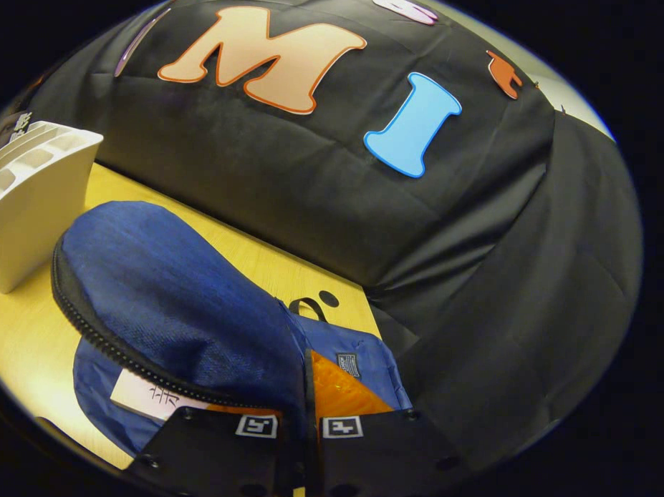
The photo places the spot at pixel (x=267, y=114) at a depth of 379mm.
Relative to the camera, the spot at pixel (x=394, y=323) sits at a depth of 729mm.
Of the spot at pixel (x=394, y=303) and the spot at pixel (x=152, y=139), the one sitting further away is the spot at pixel (x=394, y=303).
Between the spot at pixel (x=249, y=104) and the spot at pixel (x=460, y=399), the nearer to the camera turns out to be the spot at pixel (x=249, y=104).
